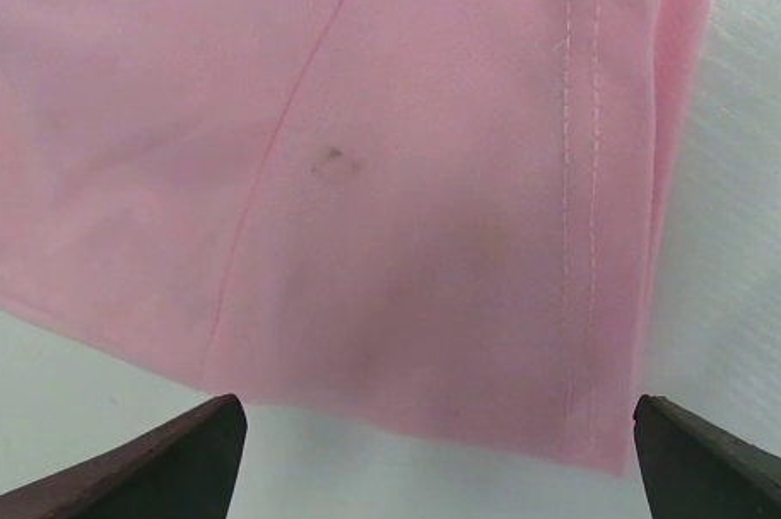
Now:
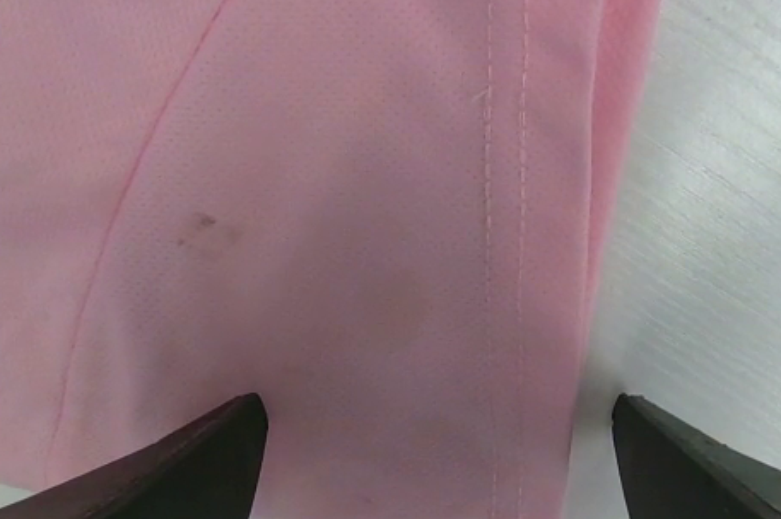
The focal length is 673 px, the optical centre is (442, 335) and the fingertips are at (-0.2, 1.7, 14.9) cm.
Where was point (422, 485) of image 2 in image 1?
[504, 401]
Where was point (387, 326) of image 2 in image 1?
[478, 252]
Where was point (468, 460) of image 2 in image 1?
[544, 381]
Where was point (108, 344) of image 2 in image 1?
[257, 259]
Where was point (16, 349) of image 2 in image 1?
[190, 265]
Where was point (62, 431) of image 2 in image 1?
[217, 335]
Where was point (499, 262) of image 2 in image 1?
[575, 194]
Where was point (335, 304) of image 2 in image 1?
[437, 232]
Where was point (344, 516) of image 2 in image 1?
[435, 424]
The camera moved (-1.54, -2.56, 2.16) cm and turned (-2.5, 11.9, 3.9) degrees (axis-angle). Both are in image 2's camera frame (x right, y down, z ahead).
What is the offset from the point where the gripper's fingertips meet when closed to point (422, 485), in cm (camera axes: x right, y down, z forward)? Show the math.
Same point in image 1: (504, 401)
Lens distortion: small
With the camera's turn undone = (504, 401) rotated by (2.5, -11.9, -3.9) degrees = (367, 372)
Disparity in y = 372 − 485 = -113 px
Pixels from centre = 372 − 335 = 37 px
Depth = (focal length × move down − pixels from centre × move ahead) ÷ disparity = (673 × (-2.56) − 37 × 2.16) ÷ (-113) = (-1722.88 − 79.92) ÷ (-113) = -1802.8 ÷ (-113) = 16.0 cm
Right of the camera = (x − centre x) × depth ÷ focal length = (422 − 442) × 16.0 ÷ 673 = -0.5 cm
Down from the camera = (y − centre y) × depth ÷ focal length = (485 − 335) × 16.0 ÷ 673 = 3.6 cm
From the fingertips = (right, down, depth) − fingertips = (-0.5, 3.6, 16.0) − (-0.2, 1.7, 14.9) = (-0.3, 1.9, 1.1) cm
Between the fingers? no
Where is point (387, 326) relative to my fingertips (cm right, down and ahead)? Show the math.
Same point in image 1: (478, 252)
Lens distortion: small
With the camera's turn undone = (478, 252) rotated by (2.5, -11.9, -3.9) degrees = (330, 223)
Disparity in y = 223 − 326 = -103 px
Pixels from centre = 223 − 335 = -112 px
Depth = (focal length × move down − pixels from centre × move ahead) ÷ disparity = (673 × (-2.56) − (-112) × 2.16) ÷ (-103) = (-1722.88 − (-241.92)) ÷ (-103) = -1480.96 ÷ (-103) = 14.4 cm
Right of the camera = (x − centre x) × depth ÷ focal length = (387 − 442) × 14.4 ÷ 673 = -1.2 cm
Down from the camera = (y − centre y) × depth ÷ focal length = (326 − 335) × 14.4 ÷ 673 = -0.2 cm
From the fingertips = (right, down, depth) − fingertips = (-1.2, -0.2, 14.4) − (-0.2, 1.7, 14.9) = (-1.0, -1.9, -0.5) cm
Between the fingers? maybe
